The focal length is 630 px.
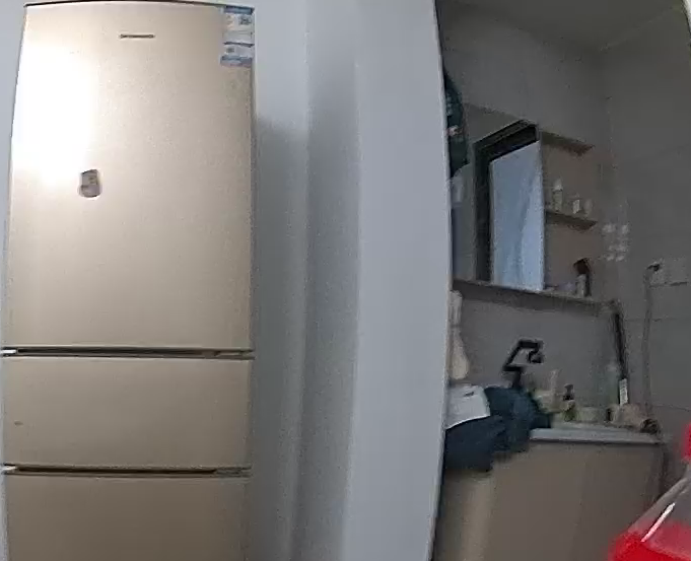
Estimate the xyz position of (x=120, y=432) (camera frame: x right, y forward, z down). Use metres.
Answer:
(-0.457, 1.182, 0.306)

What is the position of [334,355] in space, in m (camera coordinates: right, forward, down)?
(-0.029, 1.591, 0.191)

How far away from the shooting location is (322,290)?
5.716 feet

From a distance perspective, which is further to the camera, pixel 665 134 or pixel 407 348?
pixel 665 134

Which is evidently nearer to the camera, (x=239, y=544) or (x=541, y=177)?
(x=239, y=544)

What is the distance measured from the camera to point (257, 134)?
1899 mm

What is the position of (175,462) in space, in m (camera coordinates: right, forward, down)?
(-0.349, 1.212, 0.373)

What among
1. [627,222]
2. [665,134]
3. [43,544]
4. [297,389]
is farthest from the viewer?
[627,222]

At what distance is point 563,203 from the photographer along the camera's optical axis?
2.20 m

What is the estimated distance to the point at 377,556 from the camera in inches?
55.73

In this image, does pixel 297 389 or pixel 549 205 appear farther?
pixel 549 205

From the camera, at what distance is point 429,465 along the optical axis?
58.15 inches

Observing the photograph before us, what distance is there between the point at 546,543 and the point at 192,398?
1049 mm

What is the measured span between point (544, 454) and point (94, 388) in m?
1.13

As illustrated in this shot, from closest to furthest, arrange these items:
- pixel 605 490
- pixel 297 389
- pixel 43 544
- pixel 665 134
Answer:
pixel 43 544 → pixel 605 490 → pixel 297 389 → pixel 665 134

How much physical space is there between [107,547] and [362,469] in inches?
24.27

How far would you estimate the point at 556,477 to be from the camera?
1.56m

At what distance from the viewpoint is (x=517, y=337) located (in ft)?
6.85

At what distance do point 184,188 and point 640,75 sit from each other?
188.3cm

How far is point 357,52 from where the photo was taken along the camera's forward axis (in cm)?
155.0

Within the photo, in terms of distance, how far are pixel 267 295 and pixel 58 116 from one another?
2.754 ft

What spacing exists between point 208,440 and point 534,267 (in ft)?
4.56

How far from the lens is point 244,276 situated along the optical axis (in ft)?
4.27
